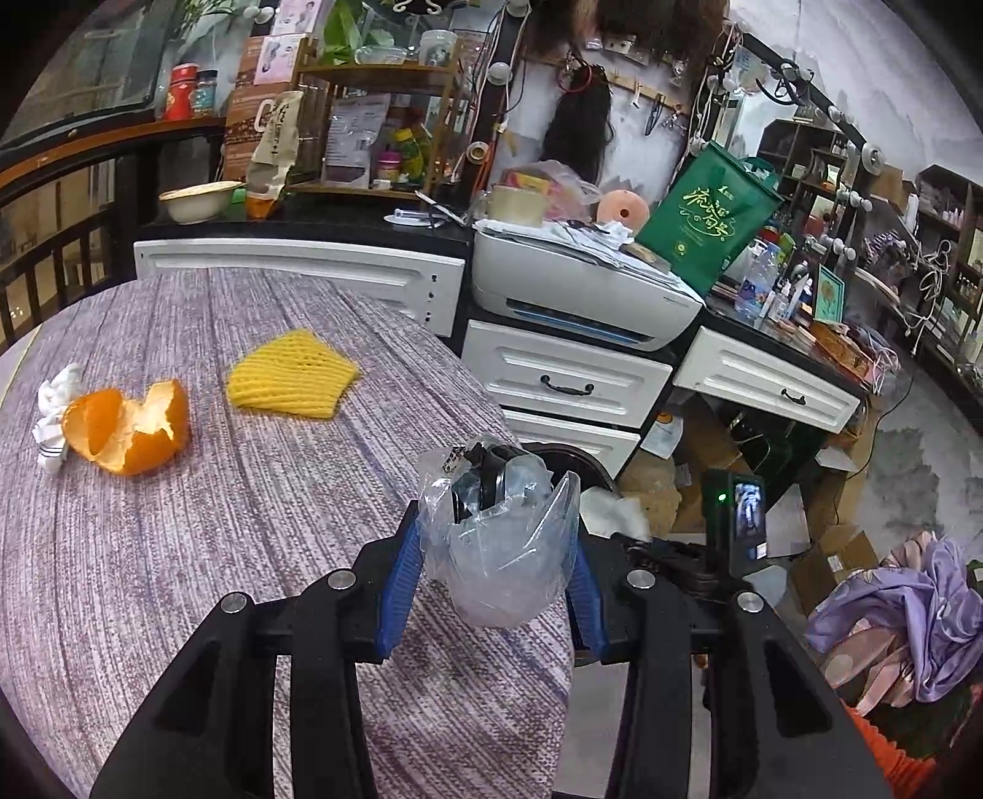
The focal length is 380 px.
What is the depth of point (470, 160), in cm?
74.8
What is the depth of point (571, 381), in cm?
73.5
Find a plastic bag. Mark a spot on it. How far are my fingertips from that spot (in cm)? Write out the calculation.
Where the fingertips would meet: pixel (492, 511), depth ≈ 13.1 cm
Plastic bag: pixel (503, 558), depth ≈ 8.4 cm
Ahead = object depth - fingertip depth = 8.4 - 13.1 = -4.7 cm
Right of the fingertips ≈ 0.3 cm
Down from the fingertips ≈ -0.1 cm
Total distance = √(ahead² + right² + down²) = √((-4.7)² + 0.3² + (-0.1)²) = 4.7 cm
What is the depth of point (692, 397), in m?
1.17
